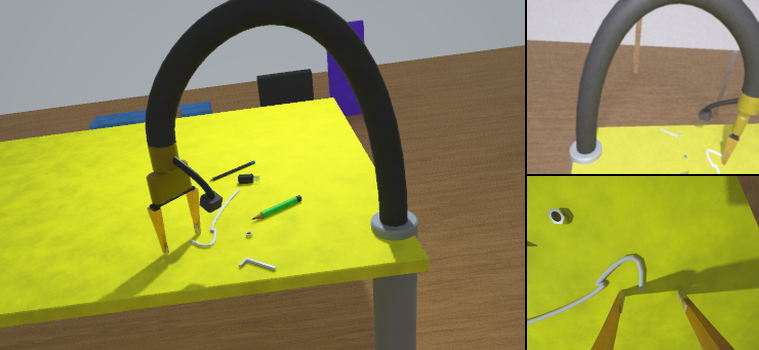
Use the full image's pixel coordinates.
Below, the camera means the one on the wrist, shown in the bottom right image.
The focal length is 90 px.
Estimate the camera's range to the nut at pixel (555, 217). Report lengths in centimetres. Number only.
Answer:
8.8
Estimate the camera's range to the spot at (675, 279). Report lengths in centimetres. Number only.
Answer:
12.6
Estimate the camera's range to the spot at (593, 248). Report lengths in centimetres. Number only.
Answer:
10.4
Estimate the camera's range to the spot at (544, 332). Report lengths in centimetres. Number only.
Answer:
15.3
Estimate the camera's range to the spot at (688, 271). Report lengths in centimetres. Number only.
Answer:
12.2
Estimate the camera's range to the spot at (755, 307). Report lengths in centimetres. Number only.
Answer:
15.4
